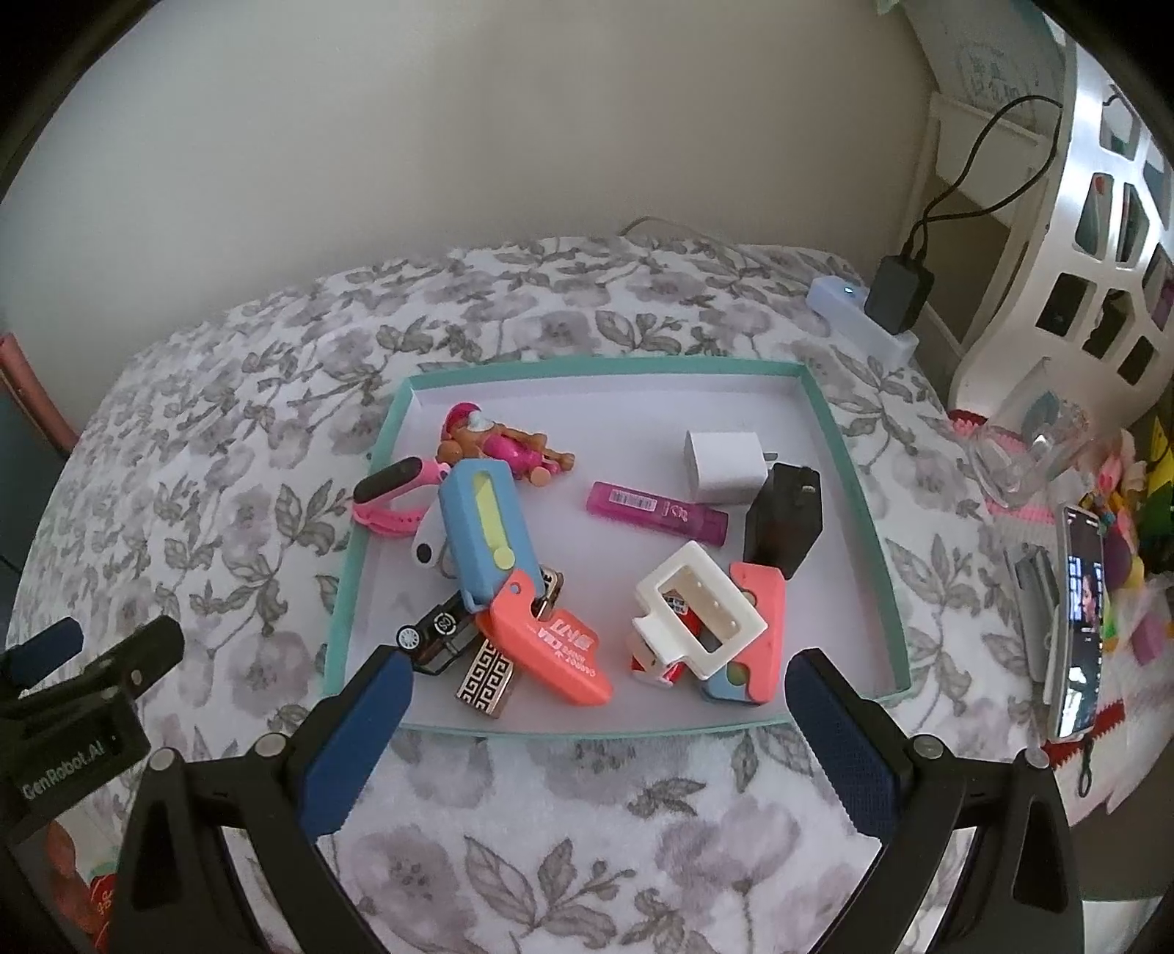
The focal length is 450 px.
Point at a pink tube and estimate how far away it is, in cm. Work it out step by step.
Pixel: (657, 507)
Opposite edges: (588, 495), (726, 531)
Size in pixels = √((726 - 588)² + (531 - 495)²) = 143 px
Actual size ≈ 7.9 cm
Distance from the camera = focal length × actual size / size in pixels = 450 × 7.9 / 143 = 24.9 cm
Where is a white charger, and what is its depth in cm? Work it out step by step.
Pixel: (723, 463)
Opposite edges: (726, 432), (726, 504)
Size in pixels = 504 - 432 = 72 px
Actual size ≈ 4.2 cm
Distance from the camera = focal length × actual size / size in pixels = 450 × 4.2 / 72 = 26.2 cm
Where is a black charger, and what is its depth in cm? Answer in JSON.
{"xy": [782, 525], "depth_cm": 19.6}
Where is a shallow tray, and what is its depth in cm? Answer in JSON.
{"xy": [859, 507], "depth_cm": 23.2}
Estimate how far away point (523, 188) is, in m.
0.430
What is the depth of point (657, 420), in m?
0.295
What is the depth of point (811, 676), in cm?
9.0
